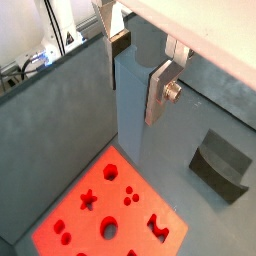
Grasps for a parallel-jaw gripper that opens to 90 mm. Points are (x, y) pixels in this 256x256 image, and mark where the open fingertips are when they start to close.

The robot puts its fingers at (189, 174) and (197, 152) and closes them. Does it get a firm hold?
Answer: No

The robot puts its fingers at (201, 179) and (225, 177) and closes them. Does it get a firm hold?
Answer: Yes

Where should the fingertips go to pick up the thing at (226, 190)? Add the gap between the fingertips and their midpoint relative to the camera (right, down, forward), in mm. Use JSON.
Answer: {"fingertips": [[219, 197], [224, 172]], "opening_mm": 58, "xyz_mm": [239, 102, 382]}

